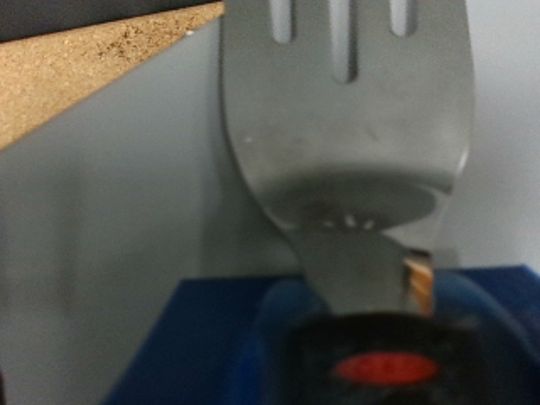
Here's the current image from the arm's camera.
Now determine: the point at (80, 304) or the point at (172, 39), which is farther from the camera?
the point at (172, 39)

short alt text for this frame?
Close-up of a slotted metal spatula

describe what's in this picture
A slotted metal spatula with a black handle and a red oval logo is seen close up over a grey surface, with something blue beneath the handle and a speckled tan piece at the upper left.

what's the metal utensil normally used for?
Flipping and lifting food while cooking

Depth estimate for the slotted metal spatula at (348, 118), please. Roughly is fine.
9 cm

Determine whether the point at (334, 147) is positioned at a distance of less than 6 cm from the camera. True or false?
false

